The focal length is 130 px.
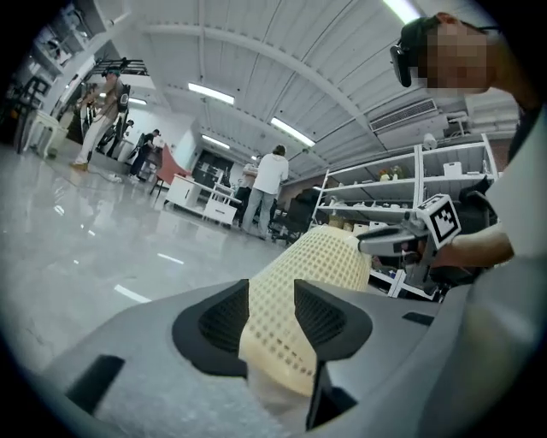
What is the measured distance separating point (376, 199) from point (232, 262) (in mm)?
2729

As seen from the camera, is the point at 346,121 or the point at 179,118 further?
the point at 179,118

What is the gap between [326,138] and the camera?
302.5cm

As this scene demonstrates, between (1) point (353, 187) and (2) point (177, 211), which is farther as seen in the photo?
(1) point (353, 187)

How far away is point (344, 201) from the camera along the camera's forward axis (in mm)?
2872

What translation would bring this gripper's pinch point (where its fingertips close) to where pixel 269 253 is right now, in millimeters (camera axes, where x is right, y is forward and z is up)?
(-58, 1256, -347)

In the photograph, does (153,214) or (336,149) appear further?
(336,149)

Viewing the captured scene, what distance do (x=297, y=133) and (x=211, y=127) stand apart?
3.639m

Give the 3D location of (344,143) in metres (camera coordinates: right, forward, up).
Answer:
(1.861, 2.904, 1.939)

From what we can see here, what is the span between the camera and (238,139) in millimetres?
4690

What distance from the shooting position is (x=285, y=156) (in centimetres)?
475.3

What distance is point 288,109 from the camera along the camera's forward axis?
2520mm

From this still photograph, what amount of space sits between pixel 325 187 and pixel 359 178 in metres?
0.858

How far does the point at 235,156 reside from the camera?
5.404 m

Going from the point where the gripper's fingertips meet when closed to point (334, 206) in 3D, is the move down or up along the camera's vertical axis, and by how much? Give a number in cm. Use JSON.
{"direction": "up", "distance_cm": 25.2}

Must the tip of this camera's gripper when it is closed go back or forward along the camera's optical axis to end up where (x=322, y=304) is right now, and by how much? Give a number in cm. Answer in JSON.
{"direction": "back", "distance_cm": 5.3}

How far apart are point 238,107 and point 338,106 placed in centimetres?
257.9

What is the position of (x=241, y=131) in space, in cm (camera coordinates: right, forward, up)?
(-116.4, 403.3, 302.9)

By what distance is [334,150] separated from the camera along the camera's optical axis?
3384 millimetres

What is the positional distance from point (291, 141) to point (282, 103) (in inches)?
48.82

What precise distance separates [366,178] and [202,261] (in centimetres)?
306.0

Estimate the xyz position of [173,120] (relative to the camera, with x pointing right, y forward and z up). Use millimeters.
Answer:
(-3415, 3120, 3288)

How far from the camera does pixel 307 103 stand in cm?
218.9

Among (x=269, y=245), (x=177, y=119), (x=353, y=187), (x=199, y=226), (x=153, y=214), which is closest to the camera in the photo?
(x=153, y=214)

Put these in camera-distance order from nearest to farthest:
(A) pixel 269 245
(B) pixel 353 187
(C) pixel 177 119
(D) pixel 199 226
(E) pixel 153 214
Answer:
(E) pixel 153 214
(D) pixel 199 226
(A) pixel 269 245
(B) pixel 353 187
(C) pixel 177 119

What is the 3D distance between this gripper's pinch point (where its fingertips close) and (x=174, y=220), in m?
1.339

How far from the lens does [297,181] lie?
5.578 meters
